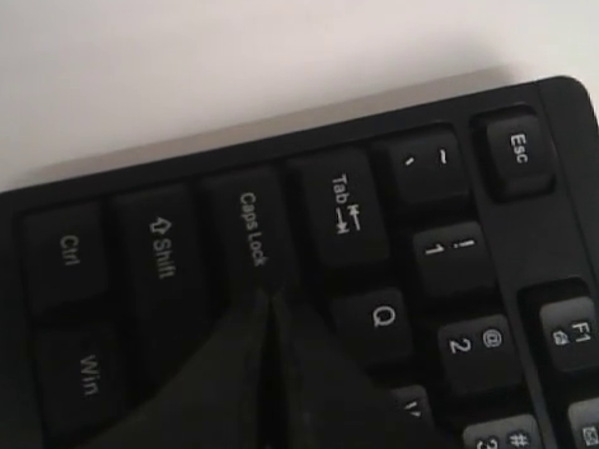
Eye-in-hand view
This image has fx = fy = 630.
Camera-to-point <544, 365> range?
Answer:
12.3 cm.
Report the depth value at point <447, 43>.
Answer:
15.1 cm.
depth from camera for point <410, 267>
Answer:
12.4 cm.
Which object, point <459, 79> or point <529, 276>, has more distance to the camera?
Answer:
Point <459, 79>.
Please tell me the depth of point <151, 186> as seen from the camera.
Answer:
12.6 cm.
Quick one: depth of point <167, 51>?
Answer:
14.5 cm.
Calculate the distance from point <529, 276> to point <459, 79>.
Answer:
5.1 cm.
